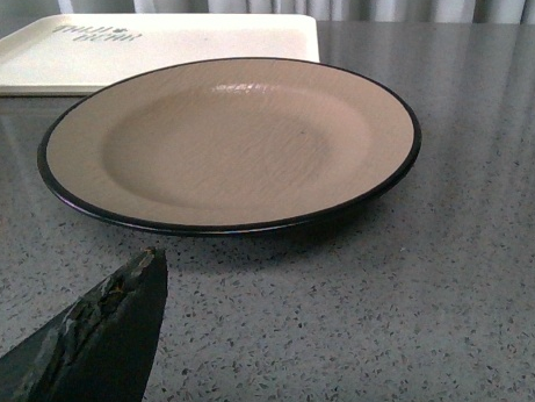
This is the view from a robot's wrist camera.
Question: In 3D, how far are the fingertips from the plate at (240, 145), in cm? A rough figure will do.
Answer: 23

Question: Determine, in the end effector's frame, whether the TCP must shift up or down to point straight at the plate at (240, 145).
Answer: down

